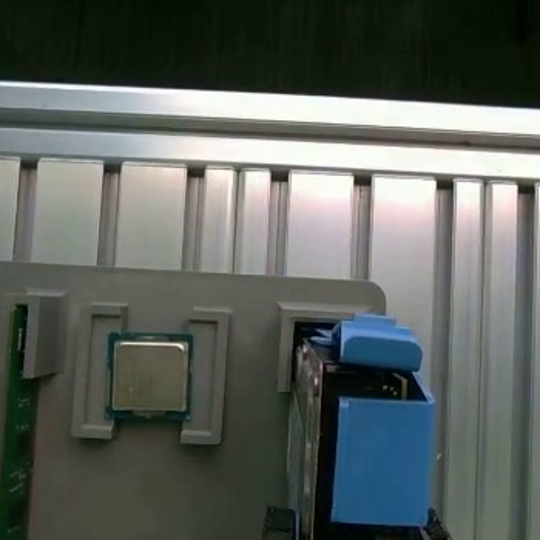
Input: From the small square chip @ (147, 363), how far is the thin green circuit strip @ (23, 400)?
(1) 53mm
(2) 18mm
(3) 91mm
(4) 31mm
Output: 1
Input: With the gripper opened to 16mm, will the small square chip fit between the fingers?
(1) No
(2) Yes
Output: 1
Input: From where this photo was taken, how far away is the thin green circuit strip?
(1) 254mm
(2) 862mm
(3) 468mm
(4) 138mm
Output: 1
Input: How far is the small square chip from me, looking through this camera?
(1) 92mm
(2) 259mm
(3) 55mm
(4) 155mm
Output: 2
